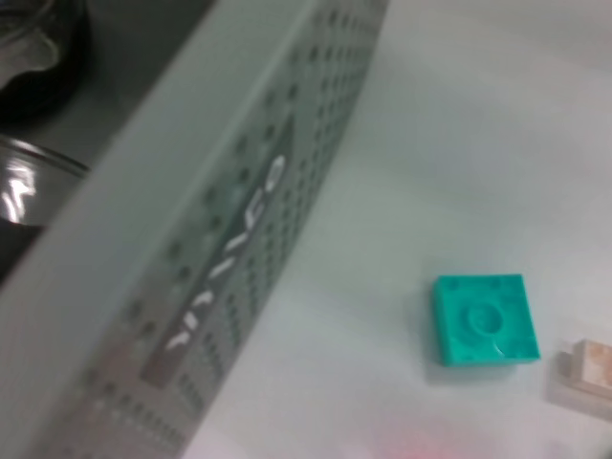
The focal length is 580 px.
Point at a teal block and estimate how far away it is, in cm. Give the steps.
Position in the image: (481, 311)
Edge pixels: (436, 322), (531, 318)
Apparent span = √((531 - 436)² + (322 - 318)²) = 95 px
Real span ≈ 3.3 cm
Distance from the camera = focal length · real span / apparent span = 580 · 3.3 / 95 = 20.1 cm
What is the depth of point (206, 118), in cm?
6.2
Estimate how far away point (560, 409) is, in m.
0.209
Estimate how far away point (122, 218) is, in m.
0.057
